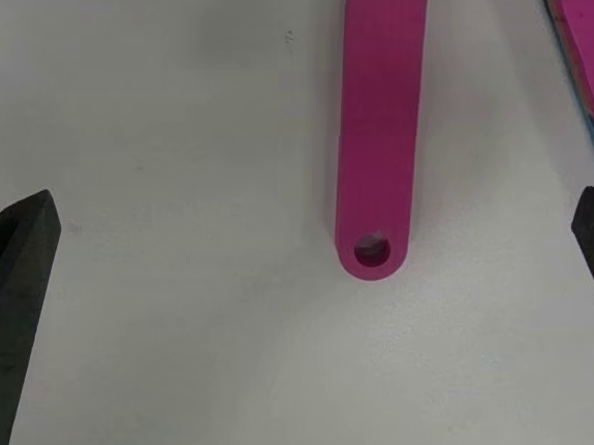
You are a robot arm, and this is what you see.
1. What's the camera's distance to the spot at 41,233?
0.11 m
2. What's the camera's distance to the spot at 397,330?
0.18 m
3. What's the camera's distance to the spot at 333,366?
0.19 m
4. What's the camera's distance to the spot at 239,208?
0.17 m
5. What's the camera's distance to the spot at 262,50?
0.16 m
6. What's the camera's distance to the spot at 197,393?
0.19 m
